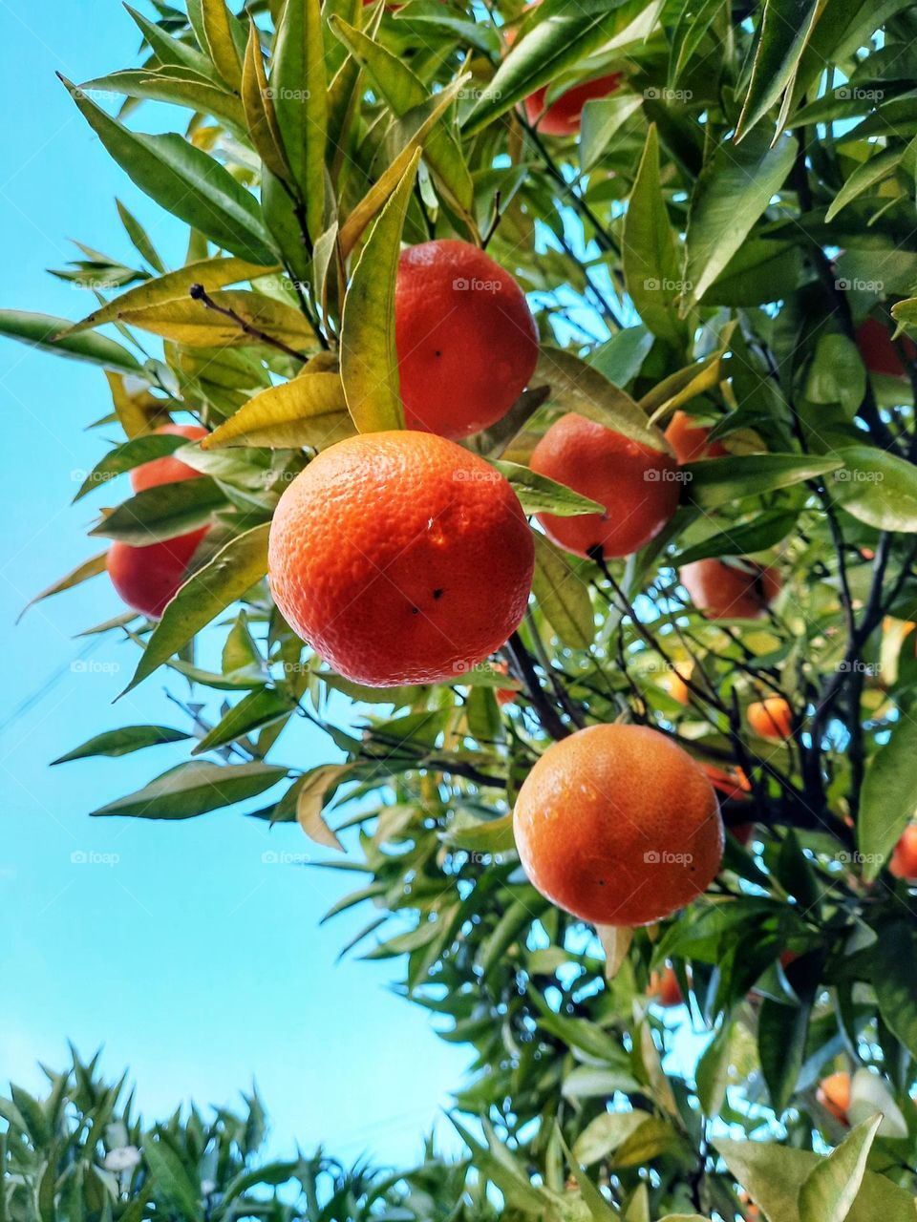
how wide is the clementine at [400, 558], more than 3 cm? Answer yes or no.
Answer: Yes.
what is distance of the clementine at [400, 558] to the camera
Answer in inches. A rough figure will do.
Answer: It's roughly 12 in from the lens.
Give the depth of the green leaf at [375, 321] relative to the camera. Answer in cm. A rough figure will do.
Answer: Depth: 30 cm.
